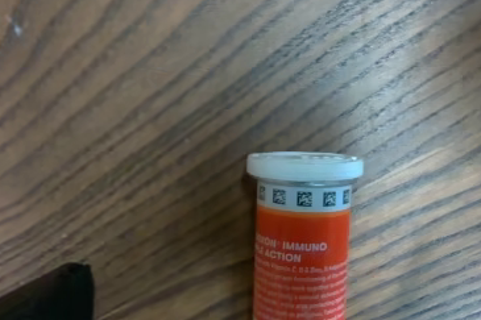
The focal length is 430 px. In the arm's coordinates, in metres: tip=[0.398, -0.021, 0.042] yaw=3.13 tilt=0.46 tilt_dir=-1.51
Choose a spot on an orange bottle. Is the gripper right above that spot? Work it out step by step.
Orange bottle: at (307, 179)
Spot straight below the gripper: (294, 261)
Error right in the image ≈ 0.004 m
Error up in the image ≈ 0.023 m
Image right, in the arm's axes = (cos(yaw), sin(yaw)) = (cos(3.13), sin(3.13)) = (-1.000, 0.012)
Image up, in the arm's axes = (-sin(yaw), cos(yaw)) = (-0.012, -1.000)
Move = error right × image right + error up × image up = 0.004 × (-1.000, 0.012) + 0.023 × (-0.012, -1.000) = (-0.004, -0.023) m
New position = tip + move = (0.398, -0.021) + (-0.004, -0.023) = (0.394, -0.044) m
Length of the move = √((-0.004)² + (-0.023)²) = 0.023 m
Lined up (within 0.02 m)? 0.023 ≥ 0.02, so no
